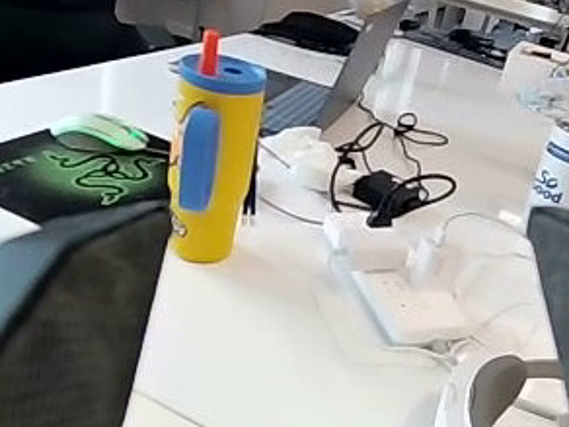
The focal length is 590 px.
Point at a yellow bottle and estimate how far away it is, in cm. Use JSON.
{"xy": [221, 88], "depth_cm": 53.5}
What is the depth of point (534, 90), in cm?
159.5
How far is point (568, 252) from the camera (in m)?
0.088
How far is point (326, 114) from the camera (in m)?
1.017
